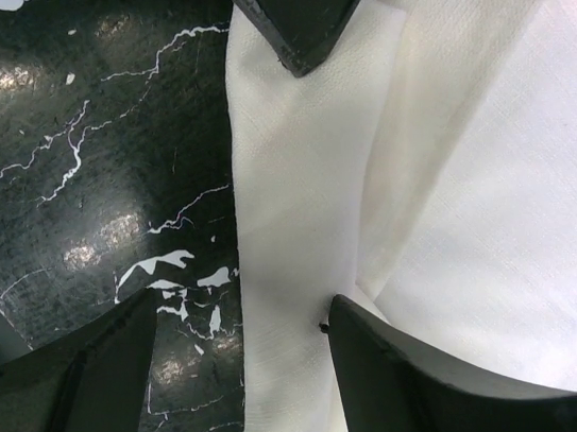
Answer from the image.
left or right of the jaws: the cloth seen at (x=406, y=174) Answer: right
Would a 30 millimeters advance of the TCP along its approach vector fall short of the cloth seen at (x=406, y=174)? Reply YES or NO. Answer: YES
